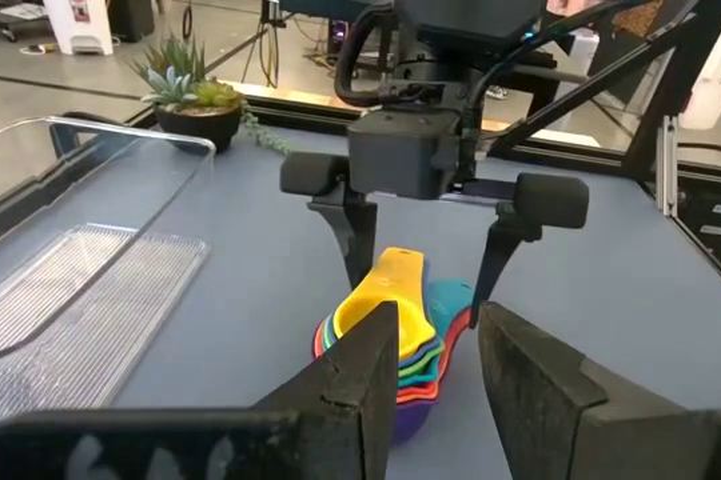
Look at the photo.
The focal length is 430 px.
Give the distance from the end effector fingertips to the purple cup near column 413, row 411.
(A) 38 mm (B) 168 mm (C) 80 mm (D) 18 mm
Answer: (B)
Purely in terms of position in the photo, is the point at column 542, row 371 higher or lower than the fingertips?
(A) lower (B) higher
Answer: (A)
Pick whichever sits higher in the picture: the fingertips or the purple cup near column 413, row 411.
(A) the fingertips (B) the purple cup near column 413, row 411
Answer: (A)
